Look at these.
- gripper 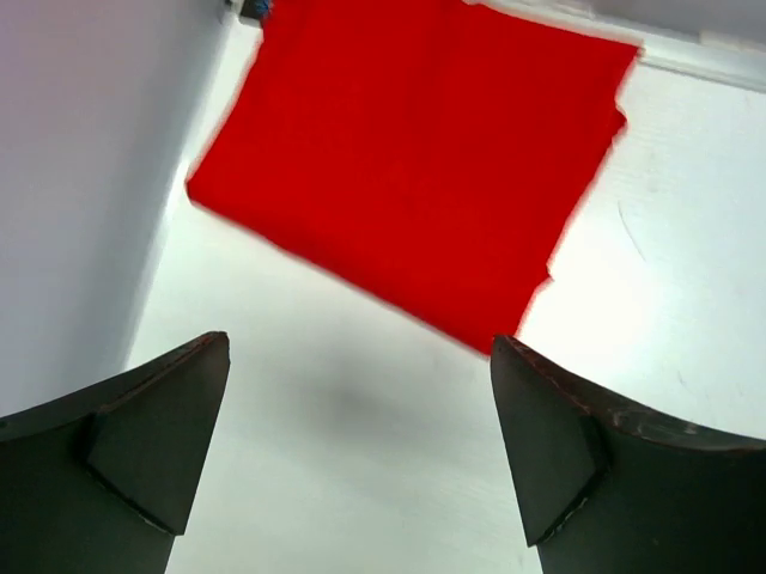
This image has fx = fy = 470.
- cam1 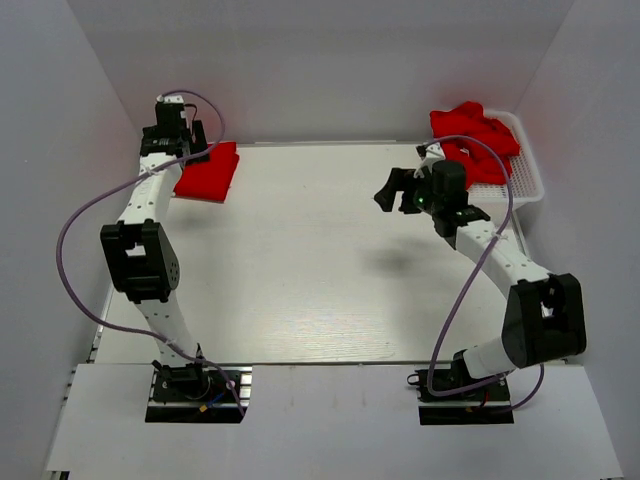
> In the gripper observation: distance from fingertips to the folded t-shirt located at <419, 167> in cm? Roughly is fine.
approximately 21 cm
